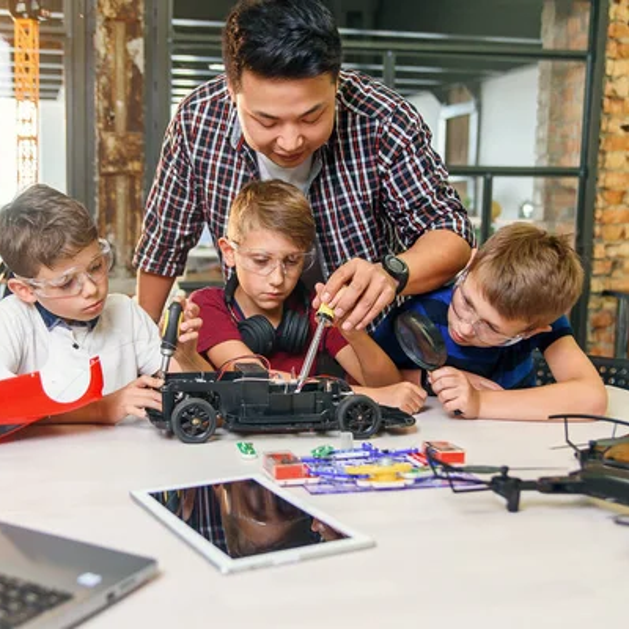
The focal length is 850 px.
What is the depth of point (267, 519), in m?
0.915
